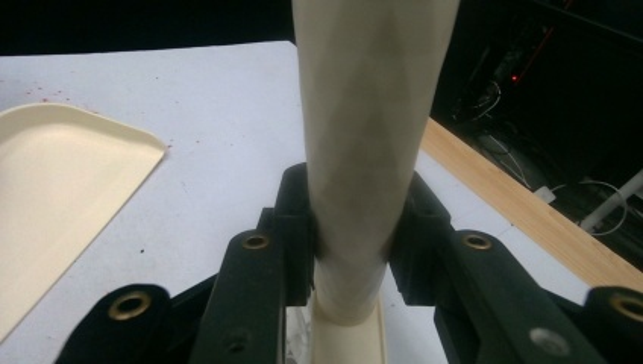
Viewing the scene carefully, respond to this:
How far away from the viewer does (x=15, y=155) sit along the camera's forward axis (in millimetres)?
238

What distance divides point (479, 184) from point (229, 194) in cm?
25.9

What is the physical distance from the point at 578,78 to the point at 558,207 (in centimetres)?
55.6

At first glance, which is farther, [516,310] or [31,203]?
[31,203]

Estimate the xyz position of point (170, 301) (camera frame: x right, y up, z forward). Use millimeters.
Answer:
(-28, -22, 61)

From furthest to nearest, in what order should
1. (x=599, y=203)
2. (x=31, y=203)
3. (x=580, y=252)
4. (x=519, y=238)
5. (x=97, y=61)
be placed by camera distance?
(x=599, y=203) > (x=97, y=61) > (x=580, y=252) > (x=519, y=238) > (x=31, y=203)

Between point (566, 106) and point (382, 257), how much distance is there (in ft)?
5.808

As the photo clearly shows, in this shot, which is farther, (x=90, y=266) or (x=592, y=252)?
(x=592, y=252)

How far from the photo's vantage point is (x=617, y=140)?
1.275 m

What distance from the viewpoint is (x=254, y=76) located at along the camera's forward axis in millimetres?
396

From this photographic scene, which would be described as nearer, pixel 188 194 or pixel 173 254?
pixel 173 254

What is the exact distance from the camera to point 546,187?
4.841 ft

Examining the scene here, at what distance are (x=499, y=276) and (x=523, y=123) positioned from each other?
1909mm

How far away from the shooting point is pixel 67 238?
200 mm

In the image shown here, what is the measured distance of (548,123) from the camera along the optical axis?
153.9 cm

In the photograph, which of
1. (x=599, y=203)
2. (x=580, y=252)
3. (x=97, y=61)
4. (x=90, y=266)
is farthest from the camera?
(x=599, y=203)

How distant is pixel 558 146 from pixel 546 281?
1571 millimetres

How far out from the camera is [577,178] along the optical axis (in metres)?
1.430

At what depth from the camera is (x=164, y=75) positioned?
0.360 meters

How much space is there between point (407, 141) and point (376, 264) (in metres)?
0.040

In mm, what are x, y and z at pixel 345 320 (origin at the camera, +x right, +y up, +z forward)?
(8, -49, 116)

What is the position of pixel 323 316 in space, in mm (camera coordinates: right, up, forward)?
(1, -50, 122)

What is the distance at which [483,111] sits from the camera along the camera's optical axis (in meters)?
1.661
